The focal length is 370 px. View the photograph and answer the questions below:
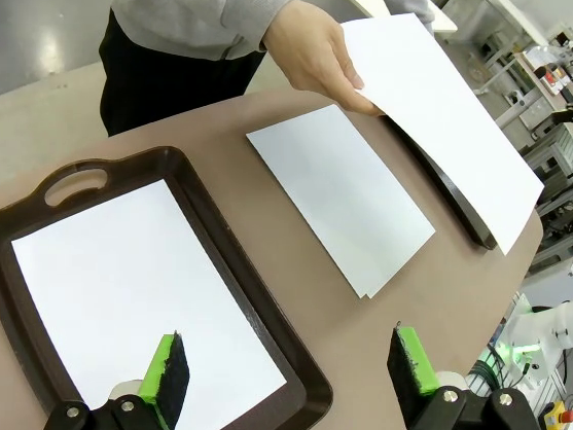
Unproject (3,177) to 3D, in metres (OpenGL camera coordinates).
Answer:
(-1.111, 0.155, -1.156)

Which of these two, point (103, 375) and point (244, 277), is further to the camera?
point (244, 277)

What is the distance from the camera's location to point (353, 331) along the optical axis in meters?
0.48

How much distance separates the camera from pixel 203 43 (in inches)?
22.09

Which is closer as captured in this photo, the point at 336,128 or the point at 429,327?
the point at 429,327

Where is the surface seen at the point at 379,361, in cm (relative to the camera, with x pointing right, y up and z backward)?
(13.0, -20.3, -47.8)

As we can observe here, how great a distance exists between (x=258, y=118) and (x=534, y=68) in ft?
6.13

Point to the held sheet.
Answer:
(443, 114)

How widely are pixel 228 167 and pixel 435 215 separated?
39.3cm

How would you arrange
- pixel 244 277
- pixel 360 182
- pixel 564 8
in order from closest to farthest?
1. pixel 244 277
2. pixel 360 182
3. pixel 564 8

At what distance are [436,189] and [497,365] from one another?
0.48 metres

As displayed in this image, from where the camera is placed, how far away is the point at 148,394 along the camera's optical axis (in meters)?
0.10

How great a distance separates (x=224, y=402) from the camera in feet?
1.22

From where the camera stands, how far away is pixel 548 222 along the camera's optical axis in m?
2.07

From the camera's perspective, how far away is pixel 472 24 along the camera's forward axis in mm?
3197

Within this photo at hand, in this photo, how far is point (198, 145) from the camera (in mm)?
511

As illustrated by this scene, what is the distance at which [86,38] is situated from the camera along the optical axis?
160.9 centimetres

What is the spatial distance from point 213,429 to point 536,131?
403.5cm
